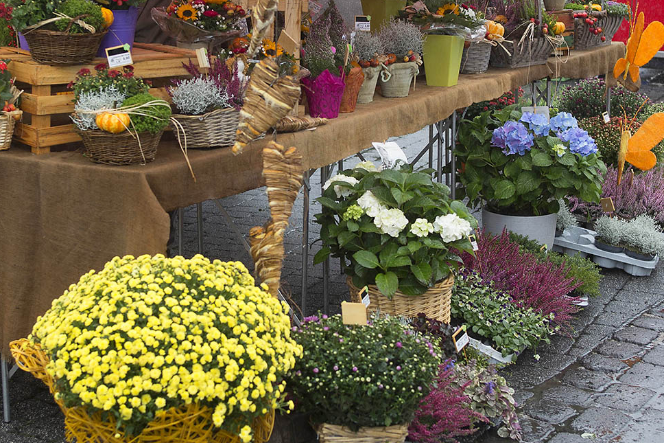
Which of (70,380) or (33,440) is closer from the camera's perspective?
(70,380)

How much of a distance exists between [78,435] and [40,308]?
89 cm

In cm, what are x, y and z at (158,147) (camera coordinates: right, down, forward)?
(-72, -31, 361)

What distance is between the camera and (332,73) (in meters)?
4.16

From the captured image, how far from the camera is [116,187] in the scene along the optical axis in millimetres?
3200

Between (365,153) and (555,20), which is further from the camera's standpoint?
(365,153)

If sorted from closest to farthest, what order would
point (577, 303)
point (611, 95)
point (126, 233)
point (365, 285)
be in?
point (126, 233), point (365, 285), point (577, 303), point (611, 95)

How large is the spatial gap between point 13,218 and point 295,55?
4.39 feet

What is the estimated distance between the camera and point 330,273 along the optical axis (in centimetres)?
563

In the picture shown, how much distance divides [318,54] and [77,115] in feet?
4.26

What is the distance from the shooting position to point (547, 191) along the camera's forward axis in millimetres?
5253

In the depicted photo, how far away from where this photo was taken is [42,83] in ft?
11.2

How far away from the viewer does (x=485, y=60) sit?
5.65 metres

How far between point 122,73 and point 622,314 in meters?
3.08

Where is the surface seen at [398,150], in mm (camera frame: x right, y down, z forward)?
(322, -343, 4178)

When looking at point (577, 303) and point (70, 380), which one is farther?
point (577, 303)

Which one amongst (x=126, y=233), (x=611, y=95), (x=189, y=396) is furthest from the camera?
(x=611, y=95)

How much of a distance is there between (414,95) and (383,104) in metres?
0.33

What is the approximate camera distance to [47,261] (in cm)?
338

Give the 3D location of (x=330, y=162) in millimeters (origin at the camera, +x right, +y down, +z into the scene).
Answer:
(-5, -275, 4052)

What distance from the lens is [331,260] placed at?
19.6ft

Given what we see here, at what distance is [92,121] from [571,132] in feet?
9.71

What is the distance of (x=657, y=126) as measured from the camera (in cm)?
569
